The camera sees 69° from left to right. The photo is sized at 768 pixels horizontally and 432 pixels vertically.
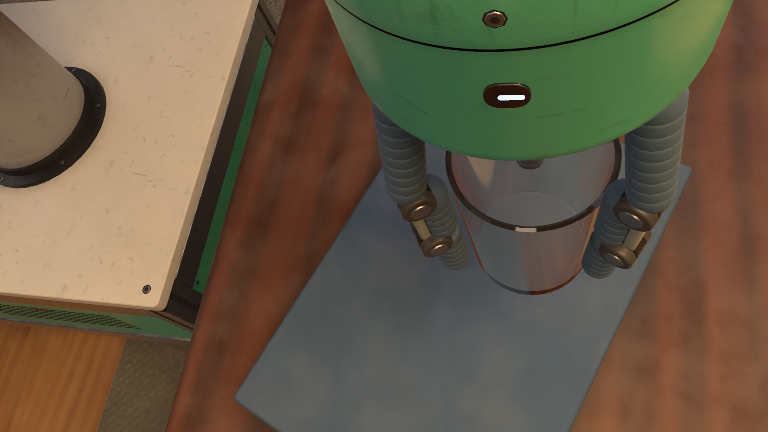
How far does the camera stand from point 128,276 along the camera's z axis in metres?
0.658

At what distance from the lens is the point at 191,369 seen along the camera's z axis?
0.471m

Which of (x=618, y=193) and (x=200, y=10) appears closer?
(x=618, y=193)

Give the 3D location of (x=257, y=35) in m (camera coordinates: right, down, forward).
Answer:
(-0.185, -0.265, 0.827)

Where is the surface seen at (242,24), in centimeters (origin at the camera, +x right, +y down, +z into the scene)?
(-19.8, -26.8, 79.0)

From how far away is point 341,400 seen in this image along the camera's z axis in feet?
1.332

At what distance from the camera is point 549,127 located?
12.5 centimetres

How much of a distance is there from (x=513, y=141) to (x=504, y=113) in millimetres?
11

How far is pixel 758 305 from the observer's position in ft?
1.295

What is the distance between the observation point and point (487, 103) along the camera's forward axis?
0.118 meters

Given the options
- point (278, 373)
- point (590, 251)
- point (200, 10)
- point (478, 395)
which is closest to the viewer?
point (590, 251)

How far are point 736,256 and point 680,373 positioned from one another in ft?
0.321

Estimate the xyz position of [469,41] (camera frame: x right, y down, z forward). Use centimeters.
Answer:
(1.6, -3.2, 10.3)

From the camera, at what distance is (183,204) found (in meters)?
0.683

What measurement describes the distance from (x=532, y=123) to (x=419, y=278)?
0.315 m

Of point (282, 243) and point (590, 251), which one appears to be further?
point (282, 243)

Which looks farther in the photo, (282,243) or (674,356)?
(282,243)

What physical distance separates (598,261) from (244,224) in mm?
349

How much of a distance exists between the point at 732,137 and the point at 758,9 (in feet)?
0.439

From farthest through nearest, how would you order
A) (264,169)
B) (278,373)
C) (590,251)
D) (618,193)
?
(264,169), (278,373), (590,251), (618,193)

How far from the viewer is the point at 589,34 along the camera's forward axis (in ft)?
0.326

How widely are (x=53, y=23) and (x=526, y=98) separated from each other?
988 millimetres

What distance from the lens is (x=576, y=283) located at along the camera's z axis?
0.403 m
